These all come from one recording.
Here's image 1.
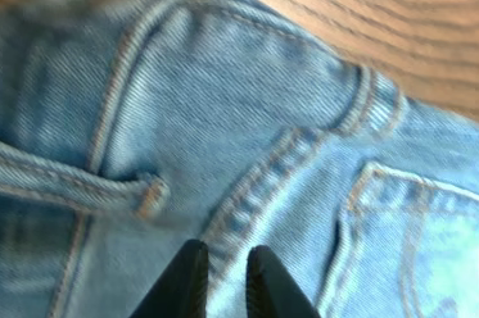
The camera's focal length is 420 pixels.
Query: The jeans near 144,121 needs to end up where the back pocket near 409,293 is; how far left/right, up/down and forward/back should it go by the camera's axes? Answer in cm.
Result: 11.2 cm to the right / 8.3 cm down / 6.7 cm forward
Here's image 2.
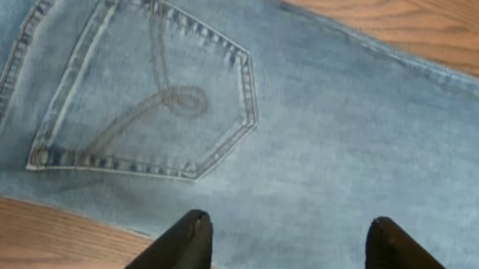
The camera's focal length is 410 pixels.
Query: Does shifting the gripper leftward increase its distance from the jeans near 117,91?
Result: no
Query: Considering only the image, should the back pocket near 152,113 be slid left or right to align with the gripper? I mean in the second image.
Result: right
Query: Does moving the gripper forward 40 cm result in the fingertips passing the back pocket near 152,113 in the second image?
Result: yes
